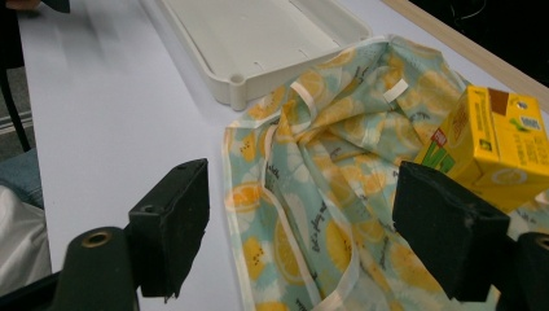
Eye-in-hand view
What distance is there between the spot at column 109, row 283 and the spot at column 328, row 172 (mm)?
About 166 mm apart.
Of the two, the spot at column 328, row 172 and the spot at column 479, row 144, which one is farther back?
Probably the spot at column 328, row 172.
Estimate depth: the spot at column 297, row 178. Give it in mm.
188 mm.
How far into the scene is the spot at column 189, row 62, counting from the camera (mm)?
About 345 mm from the camera.
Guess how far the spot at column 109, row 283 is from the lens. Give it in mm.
Around 51 mm.
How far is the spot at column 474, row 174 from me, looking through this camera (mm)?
Close to 151 mm.
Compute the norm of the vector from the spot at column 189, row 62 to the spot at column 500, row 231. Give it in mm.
About 346 mm, straight-line.
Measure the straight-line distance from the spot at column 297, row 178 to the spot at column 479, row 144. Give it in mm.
roughly 104 mm
